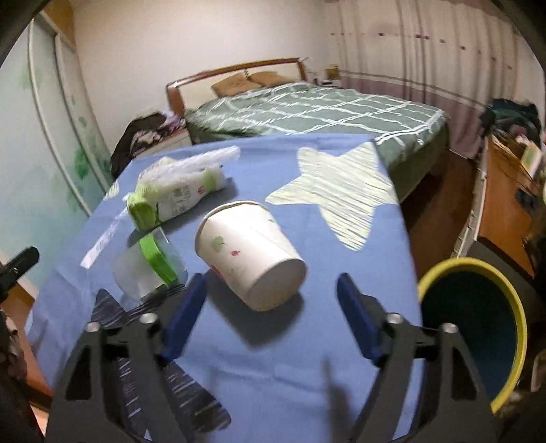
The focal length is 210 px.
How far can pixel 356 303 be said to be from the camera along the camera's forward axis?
8.2 cm

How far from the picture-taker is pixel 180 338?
6.8cm

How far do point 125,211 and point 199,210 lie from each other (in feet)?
0.62

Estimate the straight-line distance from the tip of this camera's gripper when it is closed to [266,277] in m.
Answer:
0.007

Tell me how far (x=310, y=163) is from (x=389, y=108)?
146.3 centimetres

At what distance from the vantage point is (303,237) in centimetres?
22.2

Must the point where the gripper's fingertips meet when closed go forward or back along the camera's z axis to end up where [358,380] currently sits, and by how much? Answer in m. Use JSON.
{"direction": "back", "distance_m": 0.021}

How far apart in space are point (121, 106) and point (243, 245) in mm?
2473

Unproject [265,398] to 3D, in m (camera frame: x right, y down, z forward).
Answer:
(-0.004, 0.125, 0.110)

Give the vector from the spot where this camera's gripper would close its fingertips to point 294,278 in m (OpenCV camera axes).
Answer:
(0.016, 0.004, 0.023)

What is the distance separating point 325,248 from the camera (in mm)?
206

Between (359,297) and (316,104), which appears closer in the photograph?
(359,297)

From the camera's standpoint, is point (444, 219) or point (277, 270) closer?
point (277, 270)

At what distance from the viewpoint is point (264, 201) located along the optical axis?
28.0 cm

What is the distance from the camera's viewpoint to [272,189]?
30.0 cm

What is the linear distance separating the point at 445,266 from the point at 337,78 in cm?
352.9

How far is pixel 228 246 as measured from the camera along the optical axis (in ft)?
0.51

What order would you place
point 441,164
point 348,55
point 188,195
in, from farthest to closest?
point 348,55 → point 441,164 → point 188,195

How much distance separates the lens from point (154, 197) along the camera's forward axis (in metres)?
0.25

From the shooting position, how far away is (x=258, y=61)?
2.12 meters

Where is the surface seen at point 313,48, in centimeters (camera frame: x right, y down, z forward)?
(66.4, -270.7, 236.1)

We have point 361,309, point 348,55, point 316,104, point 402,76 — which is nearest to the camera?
point 361,309

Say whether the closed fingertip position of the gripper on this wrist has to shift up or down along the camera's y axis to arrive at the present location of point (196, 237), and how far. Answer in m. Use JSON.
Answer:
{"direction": "up", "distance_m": 0.023}

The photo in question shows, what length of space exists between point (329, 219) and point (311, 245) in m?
0.04

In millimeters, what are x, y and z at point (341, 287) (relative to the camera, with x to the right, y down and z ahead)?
(36, 33, 99)

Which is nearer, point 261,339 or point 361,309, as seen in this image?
point 361,309

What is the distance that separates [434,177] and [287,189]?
6.599ft
